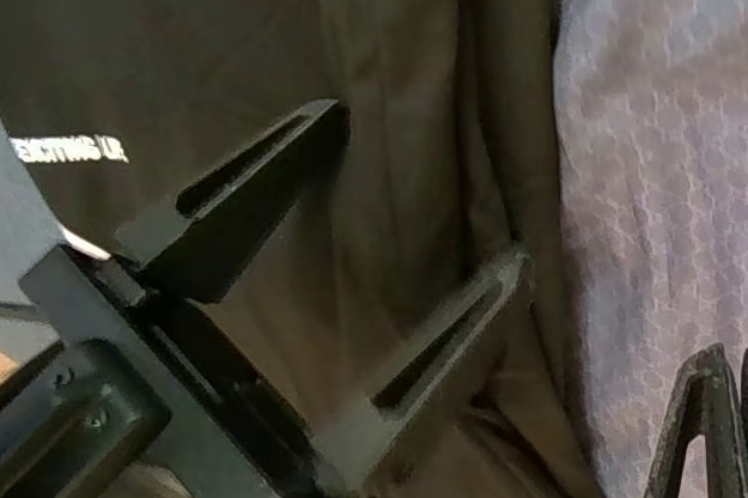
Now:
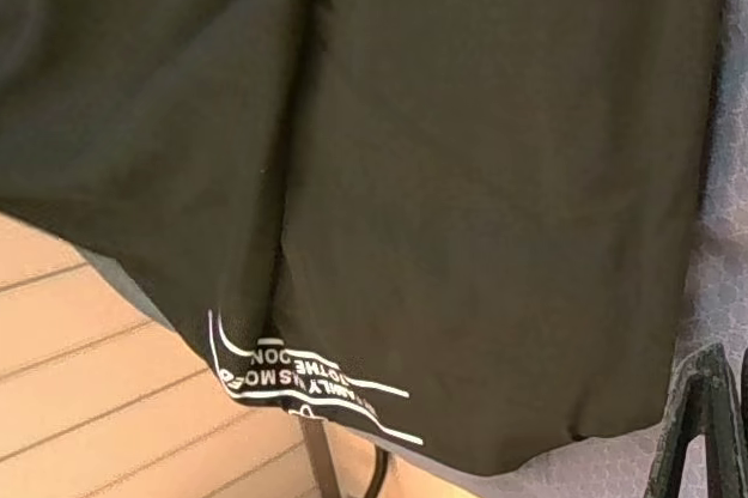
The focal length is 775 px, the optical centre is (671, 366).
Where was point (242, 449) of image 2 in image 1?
out of view
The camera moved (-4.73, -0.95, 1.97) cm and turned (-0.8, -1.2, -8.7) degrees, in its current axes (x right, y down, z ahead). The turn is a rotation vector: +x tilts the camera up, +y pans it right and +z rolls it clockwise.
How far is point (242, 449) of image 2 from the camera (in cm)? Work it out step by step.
In image 1: out of view, so can't triangulate
Estimated depth ≈ 141.7 cm
